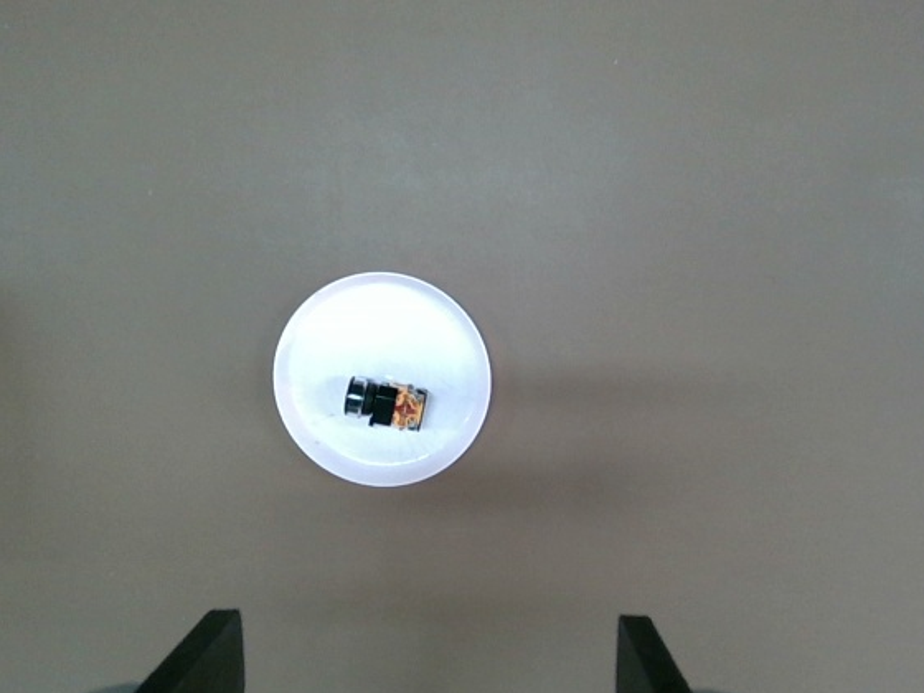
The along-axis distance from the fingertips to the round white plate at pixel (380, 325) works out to 39 cm.
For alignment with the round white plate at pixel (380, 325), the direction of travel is left.
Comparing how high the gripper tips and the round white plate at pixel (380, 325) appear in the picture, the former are lower.
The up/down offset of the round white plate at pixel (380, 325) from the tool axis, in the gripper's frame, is 8 cm up.
